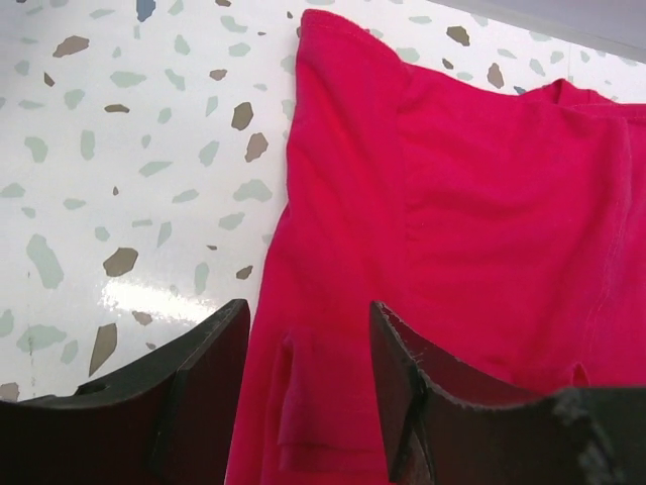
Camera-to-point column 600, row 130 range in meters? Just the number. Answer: 0.253
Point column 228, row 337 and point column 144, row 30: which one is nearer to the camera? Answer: point column 228, row 337
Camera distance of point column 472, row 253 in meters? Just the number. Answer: 0.230
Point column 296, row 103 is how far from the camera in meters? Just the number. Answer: 0.252
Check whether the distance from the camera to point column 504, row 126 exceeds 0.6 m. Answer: No.
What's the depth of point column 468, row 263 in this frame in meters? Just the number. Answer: 0.229
